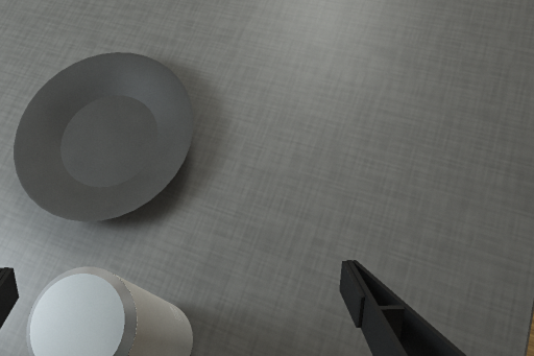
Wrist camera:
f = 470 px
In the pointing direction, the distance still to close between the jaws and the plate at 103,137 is 0.252 m.
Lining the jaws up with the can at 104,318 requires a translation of 0.036 m left and 0.048 m down.
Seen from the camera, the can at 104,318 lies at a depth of 0.209 m.
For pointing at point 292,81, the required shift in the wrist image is up.
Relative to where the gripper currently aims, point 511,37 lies 0.254 m right and 0.053 m up.
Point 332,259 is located 0.204 m from the end effector's fingertips.
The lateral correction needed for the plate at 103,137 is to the left.
